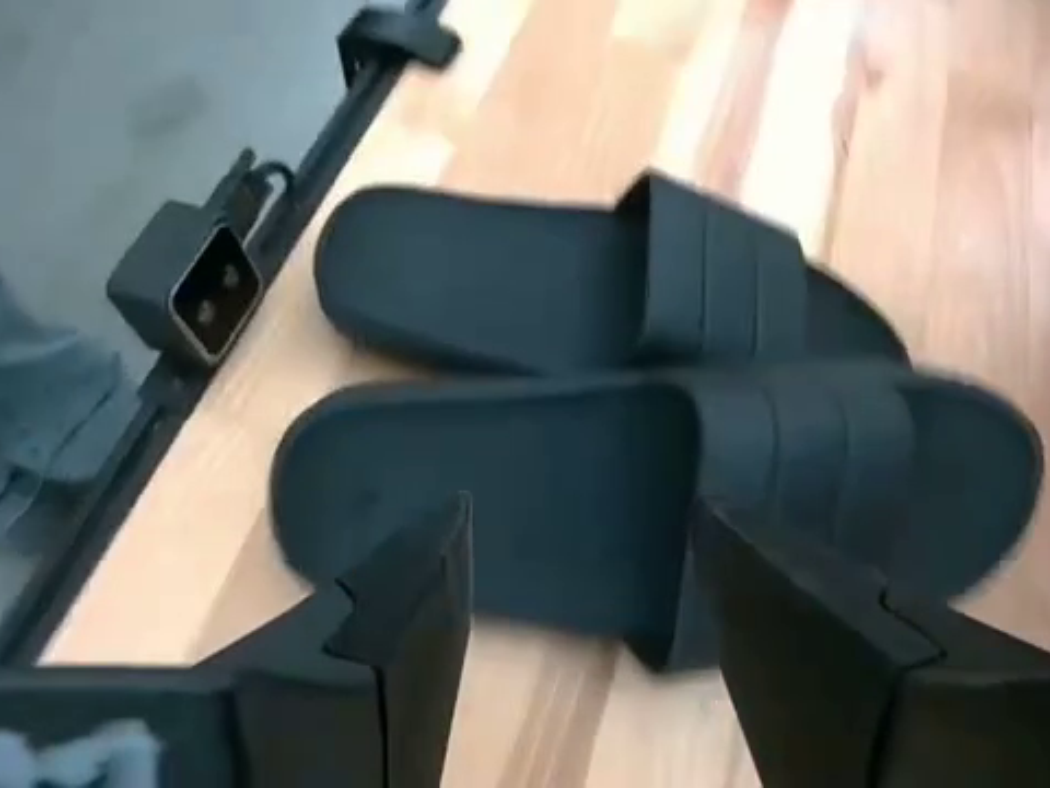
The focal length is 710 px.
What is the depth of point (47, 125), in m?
1.298
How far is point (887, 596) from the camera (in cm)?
7.0
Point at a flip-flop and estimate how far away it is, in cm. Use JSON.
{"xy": [473, 283], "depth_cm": 28.6}
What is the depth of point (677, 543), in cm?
19.7
